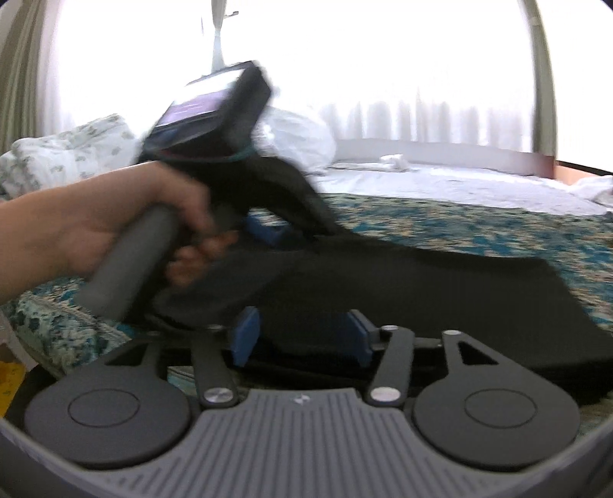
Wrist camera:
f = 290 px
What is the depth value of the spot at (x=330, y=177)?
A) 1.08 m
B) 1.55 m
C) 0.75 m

A) 1.08 m

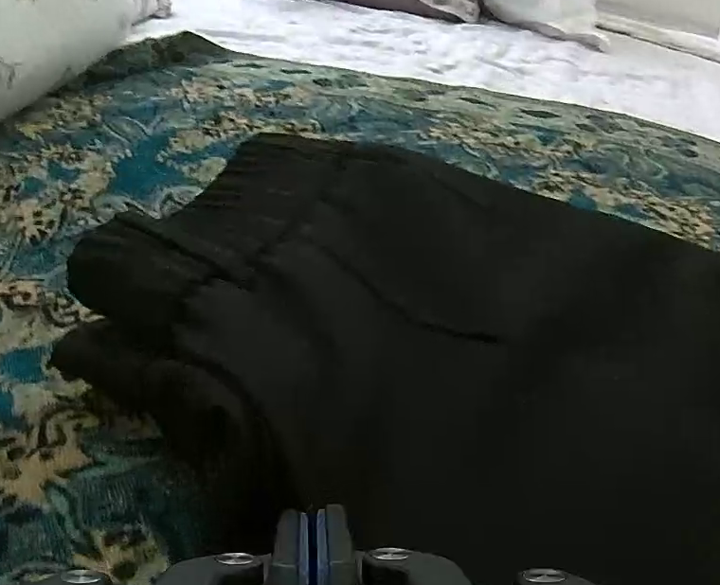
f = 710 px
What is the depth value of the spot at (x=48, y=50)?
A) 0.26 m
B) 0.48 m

B) 0.48 m

